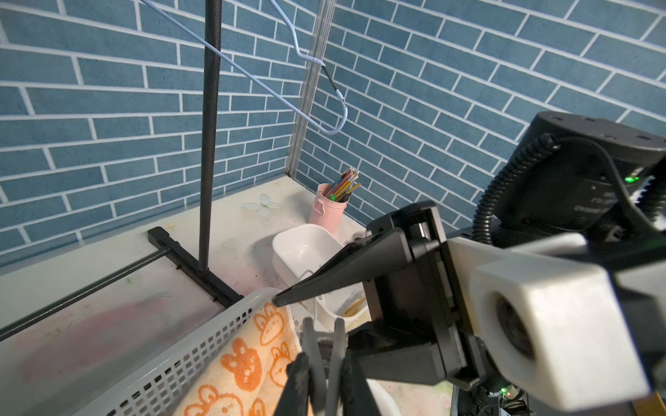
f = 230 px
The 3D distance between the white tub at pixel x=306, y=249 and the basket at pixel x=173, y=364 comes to 37.3 cm.
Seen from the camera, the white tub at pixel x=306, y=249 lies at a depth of 60.6 cm.
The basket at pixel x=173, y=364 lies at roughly 26.4 cm from the camera.
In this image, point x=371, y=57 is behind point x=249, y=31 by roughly 13.6 cm.
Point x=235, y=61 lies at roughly 53.7 cm from the camera.
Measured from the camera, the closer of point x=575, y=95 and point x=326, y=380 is point x=326, y=380.
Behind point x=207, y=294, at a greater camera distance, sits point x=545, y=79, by 6.7 cm.
